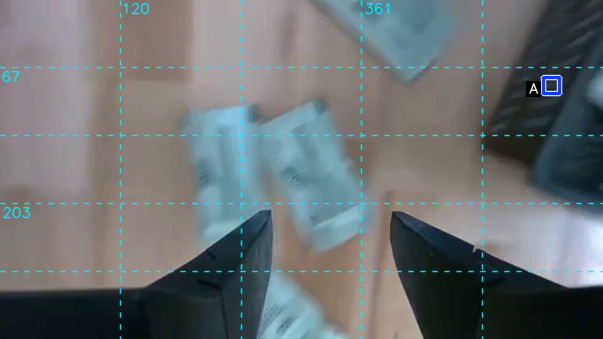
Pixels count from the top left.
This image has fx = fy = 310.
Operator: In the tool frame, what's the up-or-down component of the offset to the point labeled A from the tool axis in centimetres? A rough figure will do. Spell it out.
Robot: Up five centimetres
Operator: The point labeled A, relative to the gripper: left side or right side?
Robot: Right
